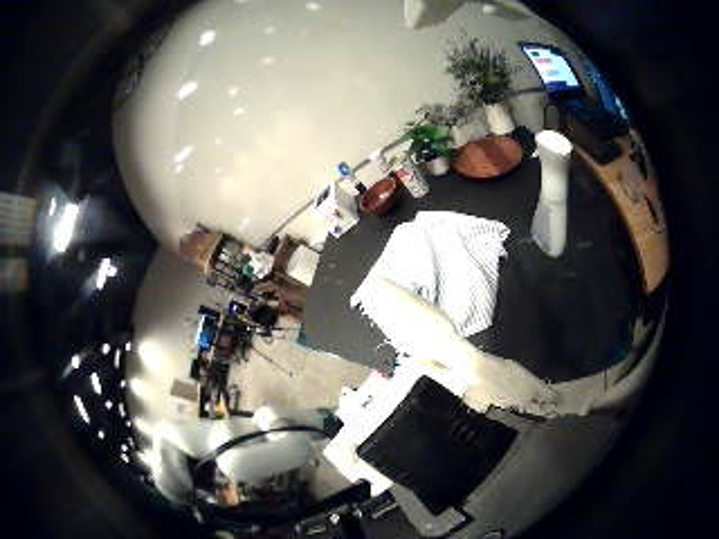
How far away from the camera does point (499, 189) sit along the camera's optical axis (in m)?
0.396

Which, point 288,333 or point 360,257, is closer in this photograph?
point 360,257

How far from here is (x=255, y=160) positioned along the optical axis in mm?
936

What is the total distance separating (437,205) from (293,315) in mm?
2127

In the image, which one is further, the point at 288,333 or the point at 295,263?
the point at 288,333

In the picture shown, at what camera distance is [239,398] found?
9.012ft

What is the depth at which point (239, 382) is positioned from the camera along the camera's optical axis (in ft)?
10.059

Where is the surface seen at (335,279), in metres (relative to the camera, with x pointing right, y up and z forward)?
(-0.096, -0.056, 0.759)

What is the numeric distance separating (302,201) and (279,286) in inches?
31.38

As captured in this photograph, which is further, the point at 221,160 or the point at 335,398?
the point at 335,398

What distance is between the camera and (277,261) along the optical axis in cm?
146.8

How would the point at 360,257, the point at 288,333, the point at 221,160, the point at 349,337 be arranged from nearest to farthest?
1. the point at 349,337
2. the point at 360,257
3. the point at 221,160
4. the point at 288,333

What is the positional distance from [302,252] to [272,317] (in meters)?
2.257

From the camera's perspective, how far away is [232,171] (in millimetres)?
1031

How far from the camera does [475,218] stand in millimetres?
397

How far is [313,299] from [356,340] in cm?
37.0

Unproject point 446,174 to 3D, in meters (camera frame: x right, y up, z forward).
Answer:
(0.359, 0.378, 0.585)

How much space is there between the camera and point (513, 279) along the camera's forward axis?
295 mm

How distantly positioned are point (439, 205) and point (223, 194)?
70.33 inches

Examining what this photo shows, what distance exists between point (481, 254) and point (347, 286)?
491mm

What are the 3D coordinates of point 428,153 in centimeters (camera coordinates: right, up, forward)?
(27.2, 43.7, 54.8)

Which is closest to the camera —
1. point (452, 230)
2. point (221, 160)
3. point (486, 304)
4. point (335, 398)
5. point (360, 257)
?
point (486, 304)

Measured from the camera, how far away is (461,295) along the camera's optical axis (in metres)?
0.343
